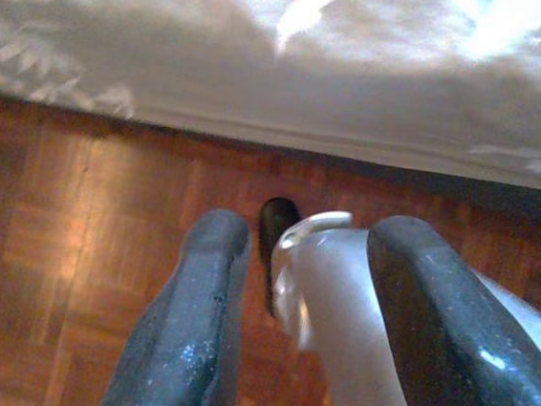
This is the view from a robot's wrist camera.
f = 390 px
What's the camera's distance to the spot at pixel (534, 162)? -> ~311 millimetres
how far apart the spot at pixel (336, 203) and the spot at pixel (38, 37) -> ~466 millimetres
Tell me the distance from the camera to the spot at pixel (427, 11). -> ~229 millimetres
Seen from the camera, which is farther off, the spot at pixel (296, 12) or the spot at pixel (430, 163)? -> The spot at pixel (430, 163)
